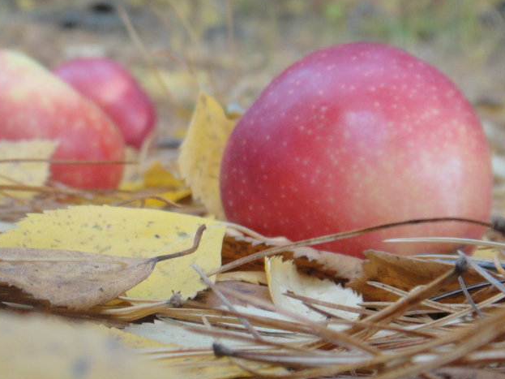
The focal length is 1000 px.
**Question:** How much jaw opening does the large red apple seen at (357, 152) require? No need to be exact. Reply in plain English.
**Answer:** Around 7 cm across.

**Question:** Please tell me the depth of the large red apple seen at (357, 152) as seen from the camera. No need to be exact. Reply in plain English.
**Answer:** Estimated at 26 cm.

